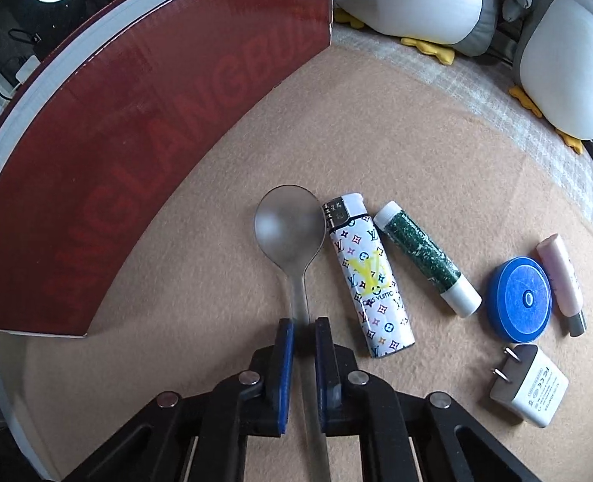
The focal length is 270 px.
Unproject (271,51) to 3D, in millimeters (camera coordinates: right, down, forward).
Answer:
(-18, -131, 148)

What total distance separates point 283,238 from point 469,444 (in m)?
0.118

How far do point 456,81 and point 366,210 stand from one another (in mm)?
174

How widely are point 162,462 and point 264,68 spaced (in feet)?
0.679

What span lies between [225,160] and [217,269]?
0.233 ft

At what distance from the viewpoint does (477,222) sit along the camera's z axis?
0.441 ft

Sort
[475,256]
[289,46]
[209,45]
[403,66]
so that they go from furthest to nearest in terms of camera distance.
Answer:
[403,66] > [289,46] > [475,256] > [209,45]

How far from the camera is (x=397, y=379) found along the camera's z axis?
0.372 ft

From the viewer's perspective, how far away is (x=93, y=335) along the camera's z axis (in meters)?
0.134

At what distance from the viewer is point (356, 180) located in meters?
0.149

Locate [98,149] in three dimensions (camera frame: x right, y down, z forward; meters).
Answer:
(-0.092, -0.044, 0.093)

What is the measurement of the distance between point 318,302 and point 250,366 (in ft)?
0.171

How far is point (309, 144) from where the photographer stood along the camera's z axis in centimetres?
16.0

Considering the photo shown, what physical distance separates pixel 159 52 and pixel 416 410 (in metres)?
0.173

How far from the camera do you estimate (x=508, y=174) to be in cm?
14.3

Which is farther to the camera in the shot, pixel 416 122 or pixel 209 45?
pixel 416 122

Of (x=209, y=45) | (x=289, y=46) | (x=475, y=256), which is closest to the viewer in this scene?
(x=209, y=45)

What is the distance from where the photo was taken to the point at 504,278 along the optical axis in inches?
4.34

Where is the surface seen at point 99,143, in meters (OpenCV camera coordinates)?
(-0.090, -0.046, 0.091)

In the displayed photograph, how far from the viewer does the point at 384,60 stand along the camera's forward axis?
0.611 feet

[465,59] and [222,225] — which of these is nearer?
[222,225]

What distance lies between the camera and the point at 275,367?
0.269ft

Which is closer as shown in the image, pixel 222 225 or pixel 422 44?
pixel 222 225
